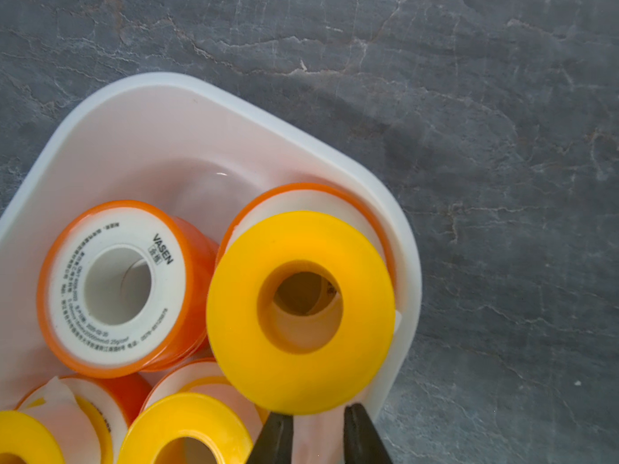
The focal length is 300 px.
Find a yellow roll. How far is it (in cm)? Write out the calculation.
Pixel: (297, 379)
Endpoints: (207, 313), (395, 313)
Size in pixels = 395 - 207 = 188 px
Actual size ≈ 5.8 cm
Distance = focal length × actual size / size in pixels = 300 × 5.8 / 188 = 9.3 cm
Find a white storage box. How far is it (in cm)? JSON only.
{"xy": [161, 141], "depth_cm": 15.6}
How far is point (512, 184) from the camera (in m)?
0.17
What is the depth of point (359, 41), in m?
0.19
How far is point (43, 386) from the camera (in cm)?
14.7
